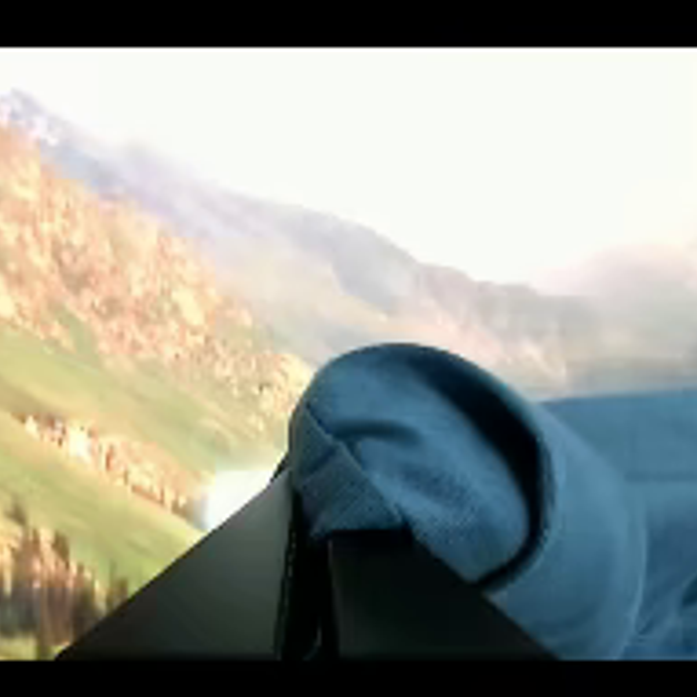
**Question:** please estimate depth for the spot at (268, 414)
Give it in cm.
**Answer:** 40.2 cm.

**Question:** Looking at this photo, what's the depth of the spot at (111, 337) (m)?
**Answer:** 0.393 m.

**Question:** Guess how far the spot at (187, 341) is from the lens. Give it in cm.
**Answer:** 40.2 cm.

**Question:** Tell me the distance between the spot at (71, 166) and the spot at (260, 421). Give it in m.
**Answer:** 0.150 m.

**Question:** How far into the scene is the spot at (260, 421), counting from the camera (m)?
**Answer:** 0.400 m.

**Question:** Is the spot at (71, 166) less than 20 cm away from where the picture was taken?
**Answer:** Nope.

